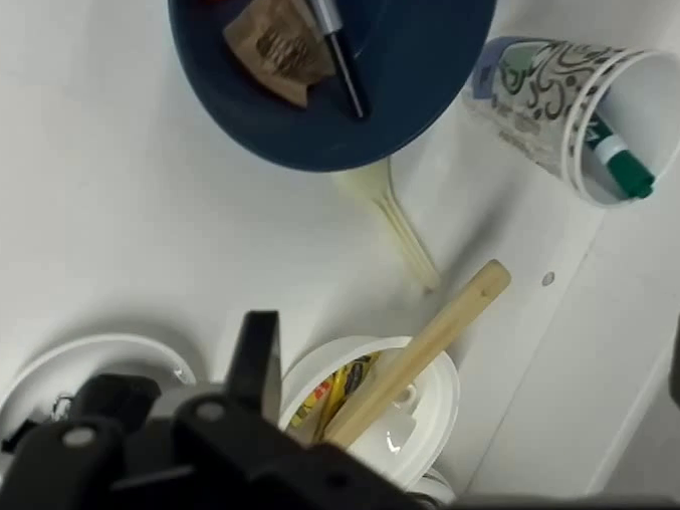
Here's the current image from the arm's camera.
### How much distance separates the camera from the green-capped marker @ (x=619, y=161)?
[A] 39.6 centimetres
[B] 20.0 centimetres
A

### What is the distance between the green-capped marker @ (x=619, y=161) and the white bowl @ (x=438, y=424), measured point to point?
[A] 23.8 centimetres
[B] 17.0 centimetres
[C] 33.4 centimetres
A

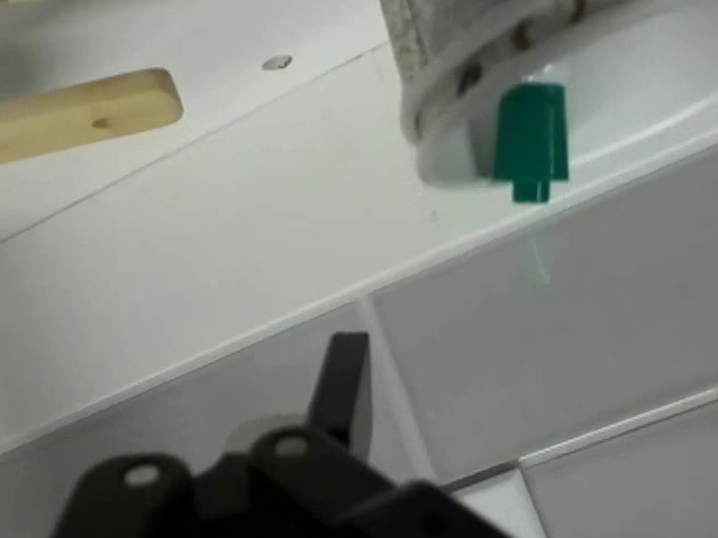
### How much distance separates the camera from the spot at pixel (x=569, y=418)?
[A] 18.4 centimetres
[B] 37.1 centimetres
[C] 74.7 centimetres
B

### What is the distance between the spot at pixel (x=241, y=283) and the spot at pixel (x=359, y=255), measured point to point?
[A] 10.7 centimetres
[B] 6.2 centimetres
B

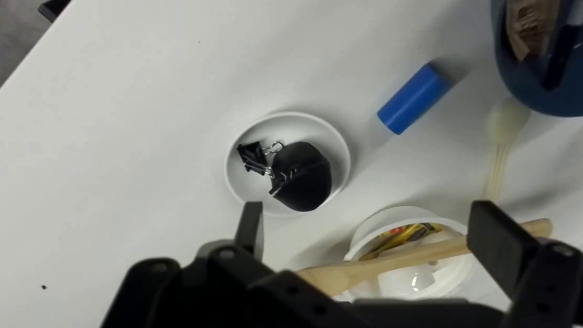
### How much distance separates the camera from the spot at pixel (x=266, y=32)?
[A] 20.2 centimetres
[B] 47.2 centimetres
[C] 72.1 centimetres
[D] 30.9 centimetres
D

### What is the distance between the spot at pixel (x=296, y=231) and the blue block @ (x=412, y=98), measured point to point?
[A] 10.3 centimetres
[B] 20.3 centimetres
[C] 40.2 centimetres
B

